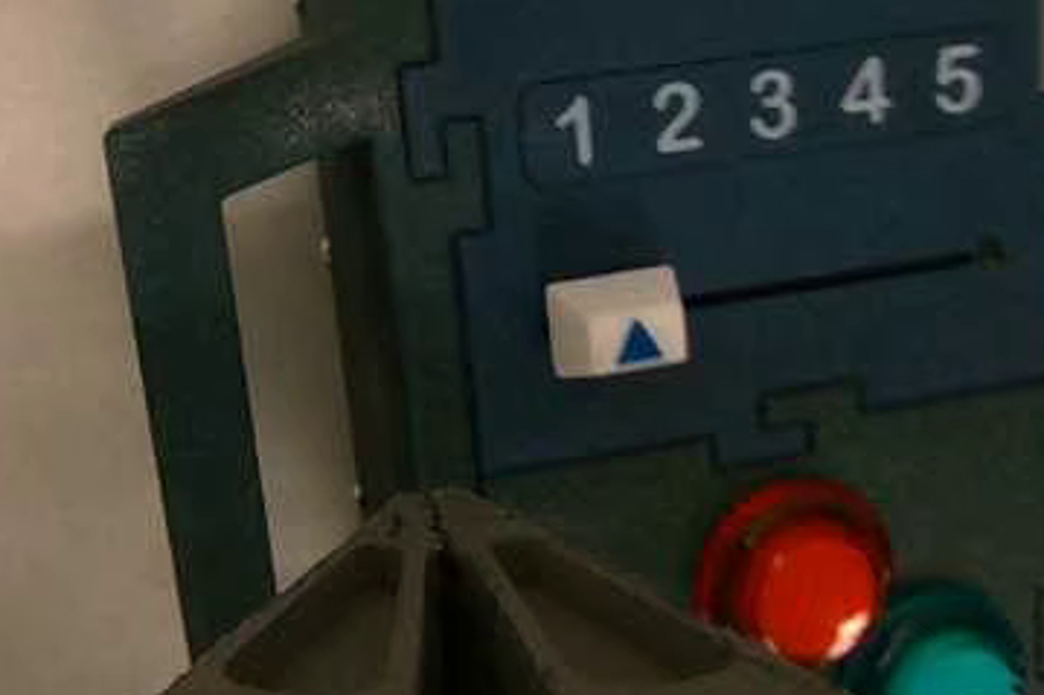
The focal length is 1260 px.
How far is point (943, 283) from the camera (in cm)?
20.0
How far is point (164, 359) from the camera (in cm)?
18.8
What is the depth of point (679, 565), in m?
0.204
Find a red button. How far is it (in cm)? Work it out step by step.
Pixel: (795, 565)
Edge pixels: (720, 524), (878, 603)
Apparent size = sqrt((878 - 720)**2 + (603 - 524)**2) = 177 px
Physical size ~ 2.8 cm
Distance = focal length * physical size / apparent size = 1260 * 2.8 / 177 = 19.9 cm
